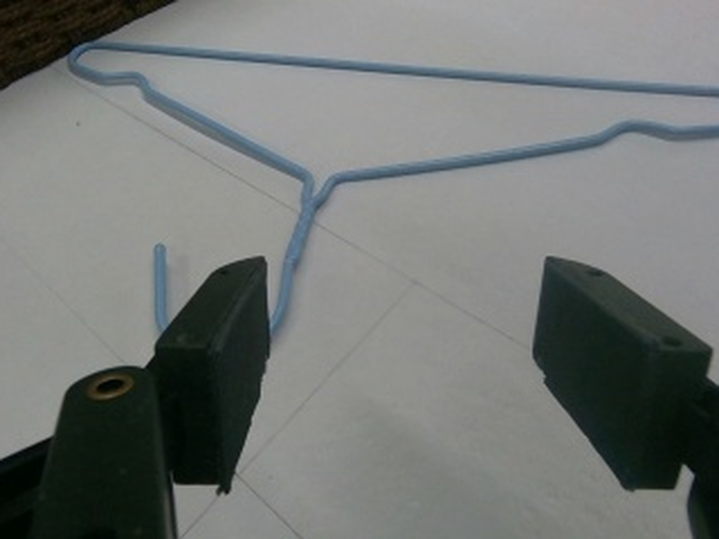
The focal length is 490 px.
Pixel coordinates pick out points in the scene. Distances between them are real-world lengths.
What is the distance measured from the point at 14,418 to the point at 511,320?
0.577 feet

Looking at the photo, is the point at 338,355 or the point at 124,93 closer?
the point at 338,355

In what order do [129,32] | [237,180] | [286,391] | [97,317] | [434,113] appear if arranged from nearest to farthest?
[286,391]
[97,317]
[237,180]
[434,113]
[129,32]

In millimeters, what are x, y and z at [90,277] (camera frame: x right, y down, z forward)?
(-111, 3, 201)

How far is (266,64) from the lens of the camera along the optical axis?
0.29 meters

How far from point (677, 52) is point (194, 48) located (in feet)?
0.93

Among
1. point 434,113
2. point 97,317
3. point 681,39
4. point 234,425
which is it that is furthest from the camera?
point 681,39

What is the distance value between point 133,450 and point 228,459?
2.0 centimetres

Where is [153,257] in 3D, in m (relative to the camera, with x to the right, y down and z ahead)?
(-0.086, -0.005, 0.203)

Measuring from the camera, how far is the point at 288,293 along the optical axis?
189 millimetres

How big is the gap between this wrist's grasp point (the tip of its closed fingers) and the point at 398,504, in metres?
0.07

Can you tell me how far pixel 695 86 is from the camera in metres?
0.25

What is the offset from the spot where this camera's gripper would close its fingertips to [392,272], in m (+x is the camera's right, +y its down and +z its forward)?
(0.004, -0.005, 0.080)

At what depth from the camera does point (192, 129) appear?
0.848ft

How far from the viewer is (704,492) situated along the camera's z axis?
65 millimetres

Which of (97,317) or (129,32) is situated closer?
(97,317)

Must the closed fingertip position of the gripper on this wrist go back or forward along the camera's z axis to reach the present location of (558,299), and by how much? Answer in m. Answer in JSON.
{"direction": "back", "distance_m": 0.019}

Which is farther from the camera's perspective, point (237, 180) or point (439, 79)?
point (439, 79)

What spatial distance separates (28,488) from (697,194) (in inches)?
9.61

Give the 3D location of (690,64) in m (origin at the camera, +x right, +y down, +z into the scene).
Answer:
(0.181, -0.112, 0.265)

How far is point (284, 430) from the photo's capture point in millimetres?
157

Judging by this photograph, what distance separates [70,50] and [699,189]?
366 mm

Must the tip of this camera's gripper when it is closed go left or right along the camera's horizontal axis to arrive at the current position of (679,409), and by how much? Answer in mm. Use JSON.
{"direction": "right", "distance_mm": 37}

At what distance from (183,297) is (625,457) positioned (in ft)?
0.53

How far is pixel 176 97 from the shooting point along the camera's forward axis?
278 millimetres

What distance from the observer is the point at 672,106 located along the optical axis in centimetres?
24.4

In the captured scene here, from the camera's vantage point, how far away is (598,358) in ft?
0.26
